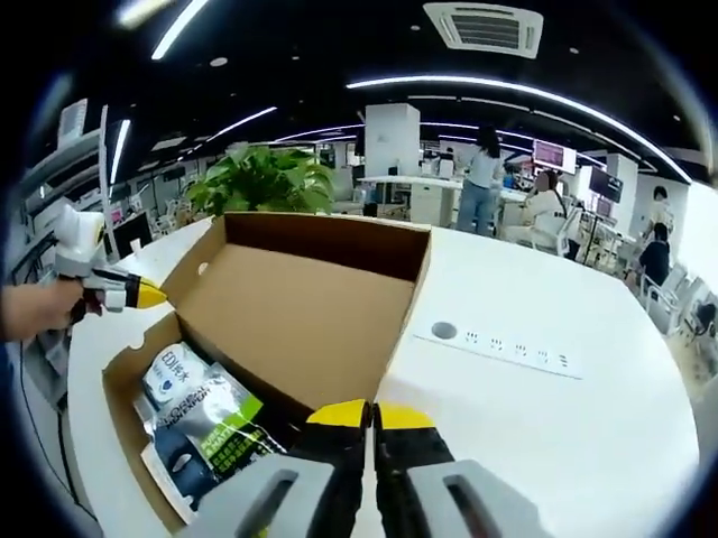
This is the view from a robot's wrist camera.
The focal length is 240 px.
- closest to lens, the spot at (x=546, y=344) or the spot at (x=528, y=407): the spot at (x=528, y=407)
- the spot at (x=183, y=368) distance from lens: 0.196 m
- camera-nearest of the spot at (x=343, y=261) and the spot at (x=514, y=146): the spot at (x=343, y=261)
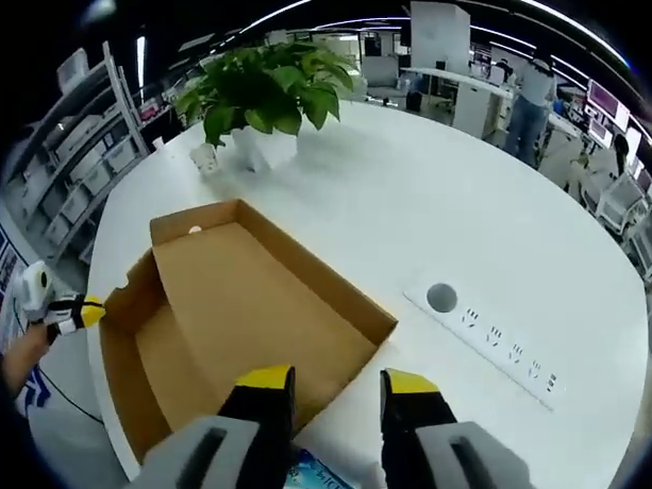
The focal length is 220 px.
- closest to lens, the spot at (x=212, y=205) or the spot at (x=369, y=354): the spot at (x=369, y=354)
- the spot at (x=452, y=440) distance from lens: 0.036 m
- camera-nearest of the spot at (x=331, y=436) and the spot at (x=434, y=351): the spot at (x=331, y=436)
